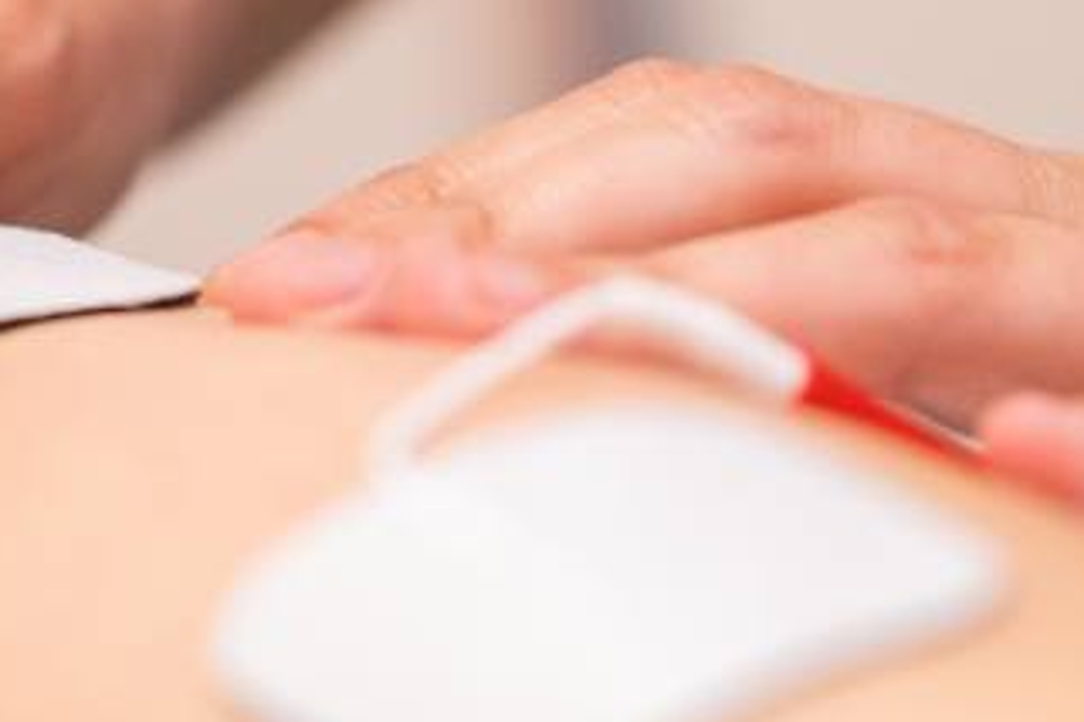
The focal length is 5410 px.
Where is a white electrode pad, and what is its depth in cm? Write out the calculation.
Pixel: (580, 608)
Edge pixels: (221, 683), (980, 533)
Size in pixels = √((980 − 221)² + (683 − 533)²) = 774 px
Real size ≈ 5.8 cm
Depth = focal length × real size ÷ size in pixels = 5410 × 5.8 ÷ 774 = 40.5 cm
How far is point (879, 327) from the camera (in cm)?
47.5
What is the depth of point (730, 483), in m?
0.41
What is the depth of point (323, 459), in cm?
43.1
